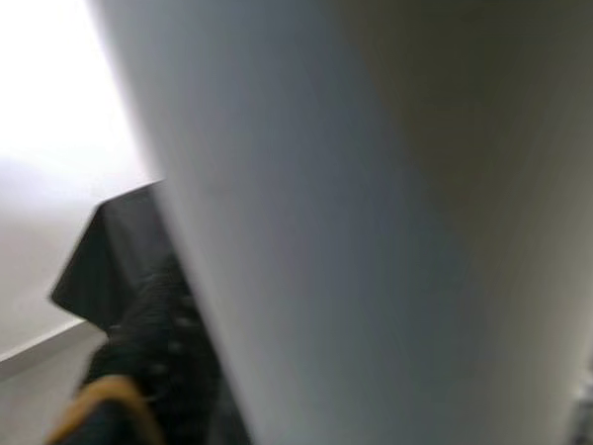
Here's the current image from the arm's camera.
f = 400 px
Checking: how far is the surface at 124,26 from my camera right now? Measure in cm.
6.8
Between the surface at 516,296 and the surface at 393,171, how far is it? Measure in cm.
3.2
Could you work out the distance between the surface at 516,355 and the surface at 502,318? Measure in cm.
1.0
Along the viewing direction, how far away is the surface at 516,296? Measure in cm.
6.2
Taking the surface at 393,171 as the closer one, how much farther is the surface at 516,355? Measure in cm.
2.0
